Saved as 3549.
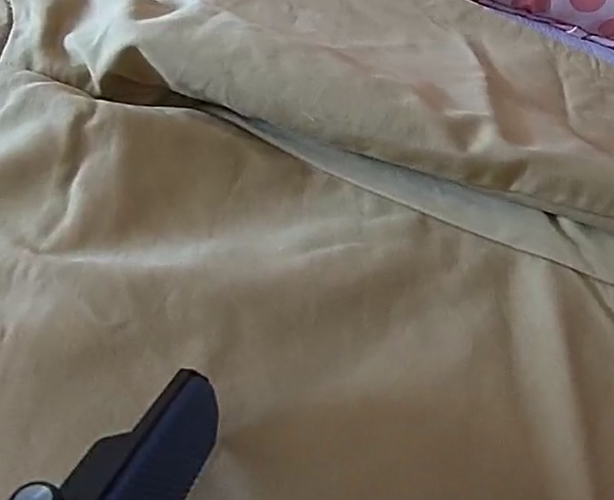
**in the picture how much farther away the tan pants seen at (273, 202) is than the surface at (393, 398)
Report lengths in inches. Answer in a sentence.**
From the camera, the tan pants seen at (273, 202) are more distant than the surface at (393, 398) by 1.6 inches.

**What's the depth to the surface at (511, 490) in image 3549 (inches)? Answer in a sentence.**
The surface at (511, 490) in image 3549 appears at a camera distance of 4.9 inches.

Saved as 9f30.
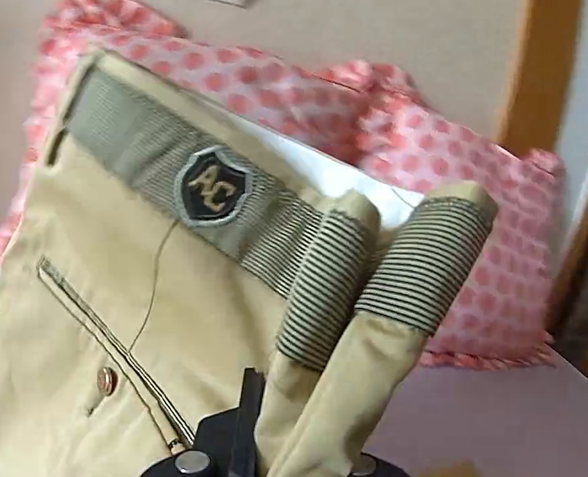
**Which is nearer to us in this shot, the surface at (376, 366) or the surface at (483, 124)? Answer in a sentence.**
Comparing the surface at (376, 366) with the surface at (483, 124), the nearer to the camera is the surface at (376, 366).

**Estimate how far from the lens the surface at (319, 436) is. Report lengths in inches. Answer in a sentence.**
The camera depth at the surface at (319, 436) is 2.8 inches.

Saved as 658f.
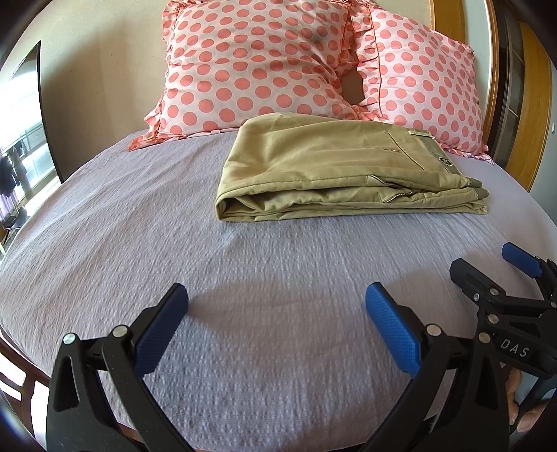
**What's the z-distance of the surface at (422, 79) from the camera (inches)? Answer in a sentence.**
In camera coordinates, the surface at (422, 79) has a depth of 12.0 inches.

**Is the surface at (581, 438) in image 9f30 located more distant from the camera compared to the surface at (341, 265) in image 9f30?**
yes

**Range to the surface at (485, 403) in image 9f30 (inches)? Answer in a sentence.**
The range from the camera to the surface at (485, 403) in image 9f30 is 19.3 inches.

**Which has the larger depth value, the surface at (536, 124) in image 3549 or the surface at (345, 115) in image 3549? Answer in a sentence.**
Comparing the surface at (536, 124) in image 3549 with the surface at (345, 115) in image 3549, the object at greater depth is the surface at (536, 124) in image 3549.

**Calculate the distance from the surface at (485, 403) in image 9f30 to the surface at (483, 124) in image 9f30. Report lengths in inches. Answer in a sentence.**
distance from the surface at (485, 403) in image 9f30 to the surface at (483, 124) in image 9f30 is roughly 20.0 inches

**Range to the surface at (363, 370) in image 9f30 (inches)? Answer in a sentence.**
The distance from the camera to the surface at (363, 370) in image 9f30 is 2.8 inches.

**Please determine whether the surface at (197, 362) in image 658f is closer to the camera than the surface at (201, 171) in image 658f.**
yes

